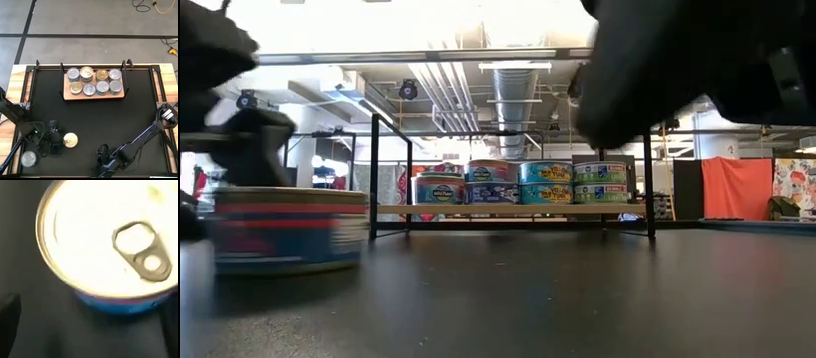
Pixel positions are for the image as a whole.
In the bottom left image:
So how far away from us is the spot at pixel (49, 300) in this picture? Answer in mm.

147mm

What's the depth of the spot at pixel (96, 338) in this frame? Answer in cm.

13.5cm

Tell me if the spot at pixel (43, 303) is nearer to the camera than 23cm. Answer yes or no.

yes

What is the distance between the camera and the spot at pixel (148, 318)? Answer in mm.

135mm

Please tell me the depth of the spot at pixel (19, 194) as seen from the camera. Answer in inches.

7.4in

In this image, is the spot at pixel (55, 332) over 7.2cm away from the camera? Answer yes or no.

yes

